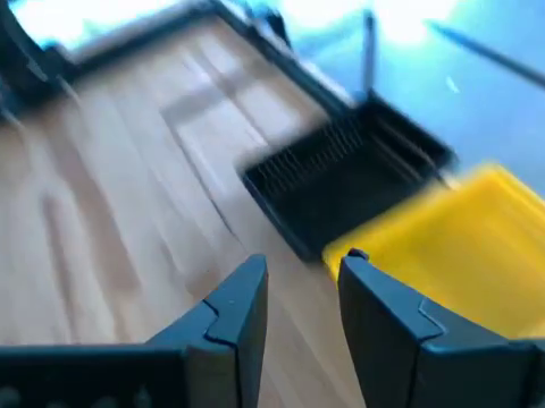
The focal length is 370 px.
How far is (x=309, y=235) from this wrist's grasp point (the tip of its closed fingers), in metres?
0.251

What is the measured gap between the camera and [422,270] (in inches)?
12.47

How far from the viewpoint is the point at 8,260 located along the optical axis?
45.4 centimetres

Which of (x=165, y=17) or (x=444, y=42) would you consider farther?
(x=444, y=42)

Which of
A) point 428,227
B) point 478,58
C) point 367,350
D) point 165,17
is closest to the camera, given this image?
point 367,350

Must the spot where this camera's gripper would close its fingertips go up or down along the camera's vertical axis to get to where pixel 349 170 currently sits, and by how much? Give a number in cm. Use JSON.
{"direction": "up", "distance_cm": 5.3}

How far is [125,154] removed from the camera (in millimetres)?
524

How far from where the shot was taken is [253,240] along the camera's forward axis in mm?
414

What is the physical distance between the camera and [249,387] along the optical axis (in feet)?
0.231

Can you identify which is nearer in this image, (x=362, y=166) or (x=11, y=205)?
(x=362, y=166)

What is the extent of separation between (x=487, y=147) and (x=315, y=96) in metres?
1.040

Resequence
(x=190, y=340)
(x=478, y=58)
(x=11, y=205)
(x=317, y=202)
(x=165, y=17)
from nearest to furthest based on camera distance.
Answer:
(x=190, y=340) < (x=317, y=202) < (x=11, y=205) < (x=165, y=17) < (x=478, y=58)

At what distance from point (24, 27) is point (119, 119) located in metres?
0.214

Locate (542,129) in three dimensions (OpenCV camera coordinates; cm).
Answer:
(95.4, -26.4, 130.6)

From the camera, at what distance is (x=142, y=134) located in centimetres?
54.1

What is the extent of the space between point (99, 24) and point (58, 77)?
16.7 cm

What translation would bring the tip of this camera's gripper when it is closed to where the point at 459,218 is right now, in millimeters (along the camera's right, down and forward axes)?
(151, -7, 208)

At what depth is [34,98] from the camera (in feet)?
2.089

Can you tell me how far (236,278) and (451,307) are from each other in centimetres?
26.8

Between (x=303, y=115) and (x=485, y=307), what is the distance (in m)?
0.326

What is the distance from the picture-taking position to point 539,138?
4.220ft

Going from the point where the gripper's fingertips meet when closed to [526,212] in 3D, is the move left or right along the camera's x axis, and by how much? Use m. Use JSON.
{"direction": "right", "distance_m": 0.176}

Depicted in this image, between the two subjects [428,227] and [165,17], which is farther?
[165,17]

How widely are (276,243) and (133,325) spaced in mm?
173

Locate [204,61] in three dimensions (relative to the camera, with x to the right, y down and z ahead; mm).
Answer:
(-113, -239, 618)

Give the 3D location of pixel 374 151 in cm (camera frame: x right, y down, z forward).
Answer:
(10.5, -5.5, 38.5)

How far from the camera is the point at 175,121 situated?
545mm
